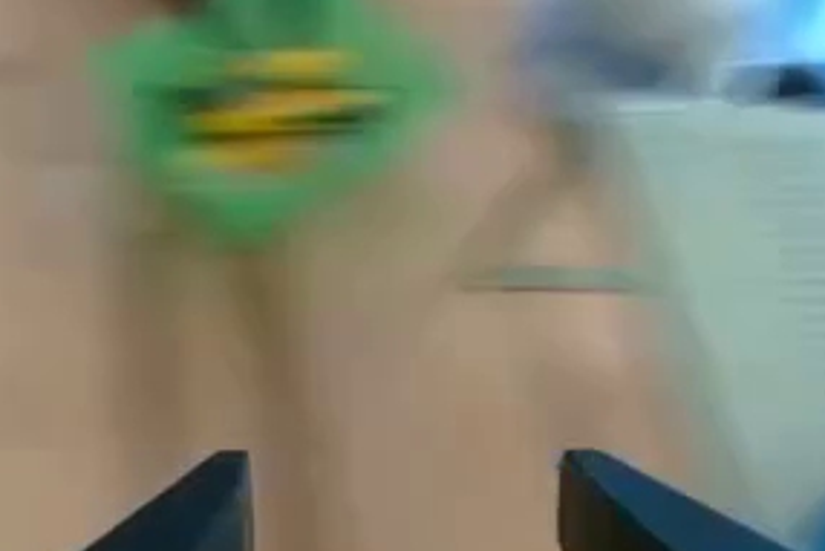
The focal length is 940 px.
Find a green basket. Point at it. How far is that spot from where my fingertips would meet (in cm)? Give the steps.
Where the fingertips would meet: at (425, 482), depth ≈ 10.9 cm
Green basket: at (301, 10), depth ≈ 52.9 cm
Forward = object depth − fingertip depth = 52.9 − 10.9 = 42.0 cm
Right of the fingertips ≈ -2.9 cm
Down from the fingertips ≈ -19.6 cm
Total distance = √(forward² + right² + down²) = √(42.0² + (-2.9)² + (-19.6)²) = 46.4 cm
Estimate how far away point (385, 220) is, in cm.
51.2
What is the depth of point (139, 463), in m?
0.409
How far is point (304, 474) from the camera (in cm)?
42.4
